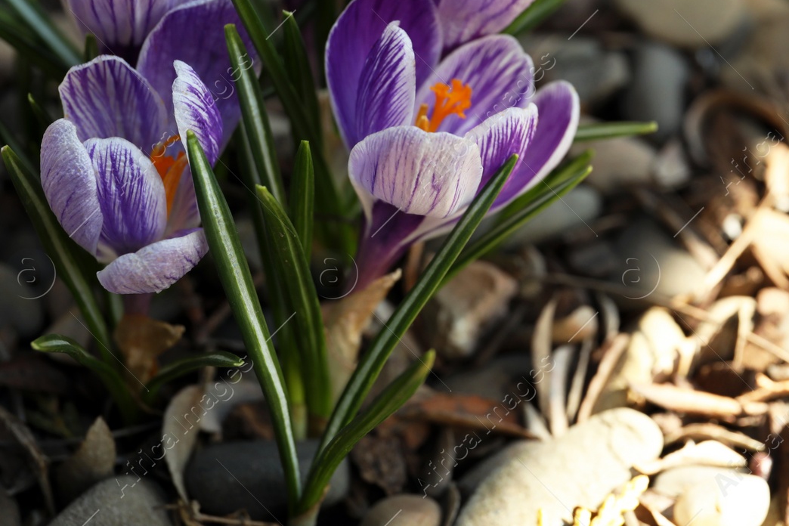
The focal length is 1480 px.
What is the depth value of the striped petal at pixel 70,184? Estimated at 24.4 cm.
